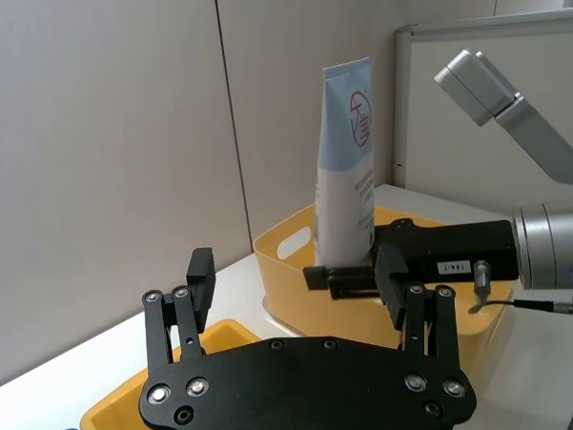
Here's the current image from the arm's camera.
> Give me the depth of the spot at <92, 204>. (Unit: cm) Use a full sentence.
In this image, the depth of the spot at <92, 204> is roughly 44.5 centimetres.
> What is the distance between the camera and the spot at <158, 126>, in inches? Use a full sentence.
In camera coordinates, the spot at <158, 126> has a depth of 18.6 inches.
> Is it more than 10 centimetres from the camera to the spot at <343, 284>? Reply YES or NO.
YES
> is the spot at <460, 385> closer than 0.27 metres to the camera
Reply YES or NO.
YES
